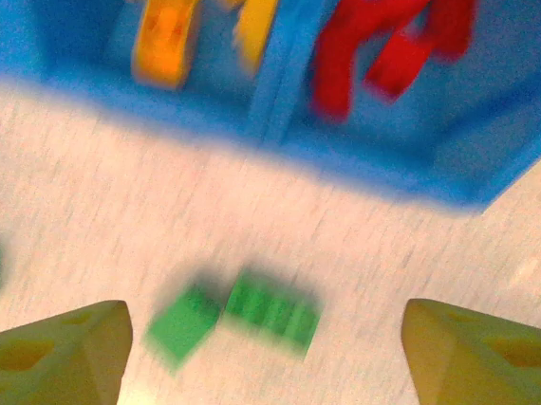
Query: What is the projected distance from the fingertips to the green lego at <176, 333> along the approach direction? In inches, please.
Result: 3.9
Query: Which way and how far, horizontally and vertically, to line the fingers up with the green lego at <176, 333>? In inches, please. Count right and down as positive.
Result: (-2.2, 4.7)
